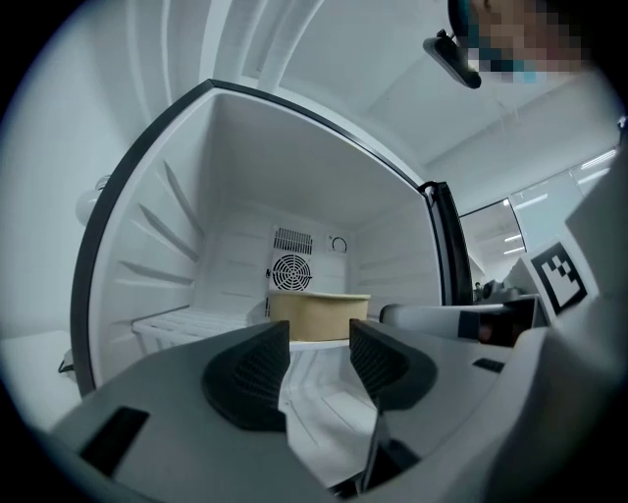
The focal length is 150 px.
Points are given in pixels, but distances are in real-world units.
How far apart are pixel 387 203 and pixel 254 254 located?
287 millimetres

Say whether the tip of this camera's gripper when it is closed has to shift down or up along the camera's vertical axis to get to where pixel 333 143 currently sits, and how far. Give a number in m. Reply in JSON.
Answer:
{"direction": "up", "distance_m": 0.194}

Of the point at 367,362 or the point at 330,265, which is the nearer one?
the point at 367,362

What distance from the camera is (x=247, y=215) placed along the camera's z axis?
0.291 metres

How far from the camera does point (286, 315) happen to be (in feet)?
0.463

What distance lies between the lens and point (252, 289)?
26.4 cm

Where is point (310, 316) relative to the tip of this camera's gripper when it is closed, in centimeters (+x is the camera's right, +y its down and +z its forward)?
(-1.3, 0.9, 2.1)

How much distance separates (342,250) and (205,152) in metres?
0.346

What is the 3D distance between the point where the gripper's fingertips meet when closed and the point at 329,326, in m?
0.034

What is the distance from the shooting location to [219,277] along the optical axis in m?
0.240

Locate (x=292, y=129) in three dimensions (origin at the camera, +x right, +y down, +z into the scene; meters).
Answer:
(-0.029, -0.149, 0.151)

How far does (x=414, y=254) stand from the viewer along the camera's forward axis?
25.0 cm

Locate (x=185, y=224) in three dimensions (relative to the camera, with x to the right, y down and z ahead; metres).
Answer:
(-0.162, -0.032, 0.148)

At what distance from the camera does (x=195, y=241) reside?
190mm

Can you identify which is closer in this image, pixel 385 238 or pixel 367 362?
pixel 367 362

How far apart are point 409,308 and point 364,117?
2215mm

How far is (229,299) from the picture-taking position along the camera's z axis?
24.1 centimetres

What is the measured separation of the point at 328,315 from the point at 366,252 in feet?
0.843

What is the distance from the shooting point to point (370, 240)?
356 mm

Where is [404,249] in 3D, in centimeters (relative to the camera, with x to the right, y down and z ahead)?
(17.7, -0.3, 27.0)

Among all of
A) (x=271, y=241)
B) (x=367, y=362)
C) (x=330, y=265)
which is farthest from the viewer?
(x=330, y=265)

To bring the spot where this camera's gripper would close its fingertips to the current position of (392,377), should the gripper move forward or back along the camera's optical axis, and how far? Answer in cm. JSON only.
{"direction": "back", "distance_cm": 6.4}

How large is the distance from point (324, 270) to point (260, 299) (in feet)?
0.513

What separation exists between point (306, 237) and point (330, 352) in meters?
0.276

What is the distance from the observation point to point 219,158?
0.173 m

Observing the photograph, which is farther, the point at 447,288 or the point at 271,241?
the point at 271,241

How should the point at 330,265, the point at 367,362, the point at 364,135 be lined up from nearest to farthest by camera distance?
the point at 367,362
the point at 330,265
the point at 364,135
